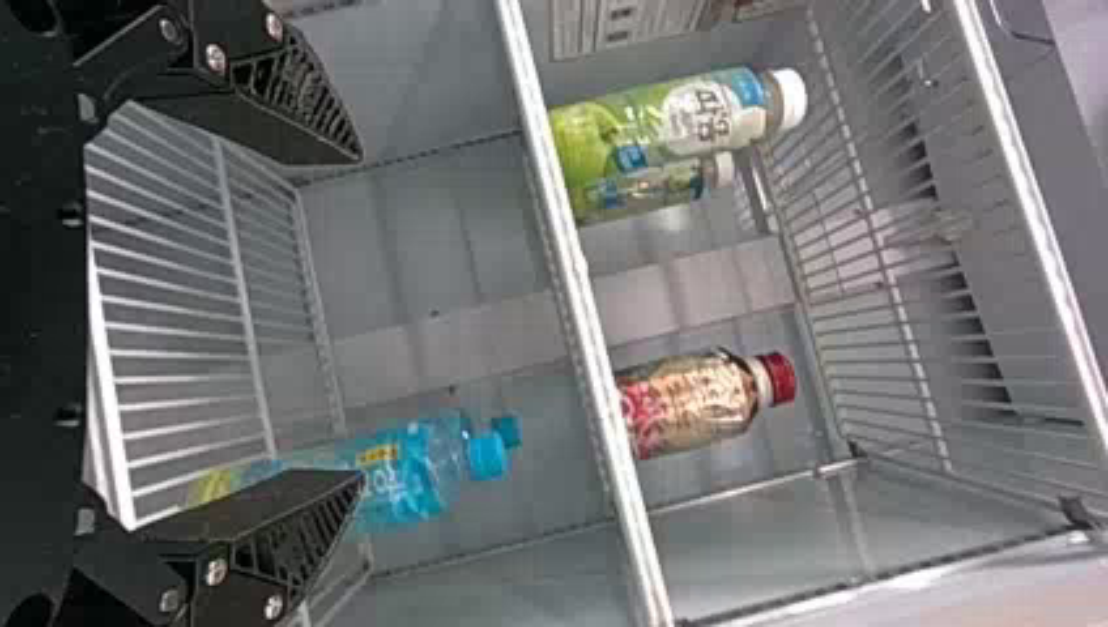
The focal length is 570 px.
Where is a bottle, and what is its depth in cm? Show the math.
Position in the image: (693, 398)
Opposite edges: (700, 354), (719, 440)
Size in pixels = sqrt((719 - 700)^2 + (440 - 354)^2) = 88 px
True size: about 6.0 cm
Depth = focal length * true size / size in pixels = 570 * 6.0 / 88 = 38.9 cm
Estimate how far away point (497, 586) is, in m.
0.523
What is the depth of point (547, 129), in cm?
34.4
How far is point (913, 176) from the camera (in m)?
0.675
